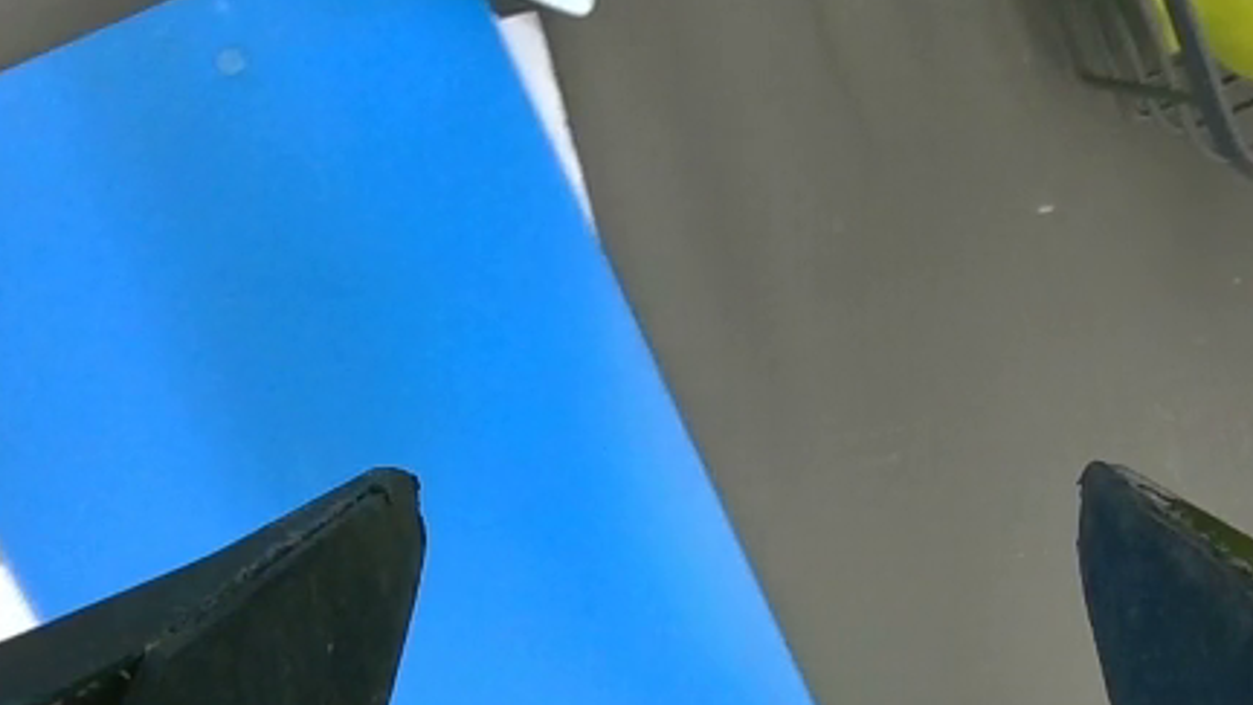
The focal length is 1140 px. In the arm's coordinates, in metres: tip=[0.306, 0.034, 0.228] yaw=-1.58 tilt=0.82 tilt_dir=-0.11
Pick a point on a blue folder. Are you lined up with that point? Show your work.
Blue folder: pixel (247, 248)
Where the gripper would land if lowered straight down: (681, 376)
Error right in the image ≈ -0.128 m
Error up in the image ≈ 0.041 m
Image right, in the arm's axes = (cos(yaw), sin(yaw)) = (cos(-1.58), sin(-1.58)) = (-0.009, -1.000)
Image up, in the arm's axes = (-sin(yaw), cos(yaw)) = (1.000, -0.009)
Move = error right × image right + error up × image up = -0.128 × (-0.009, -1.000) + 0.041 × (1.000, -0.009) = (0.042, 0.128) m
Goal = tip + move = (0.306, 0.034) + (0.042, 0.128) = (0.348, 0.162) m
Length of the move = √(0.042² + 0.128²) = 0.135 m
Lined up (within 0.02 m)? 0.135 ≥ 0.02, so no
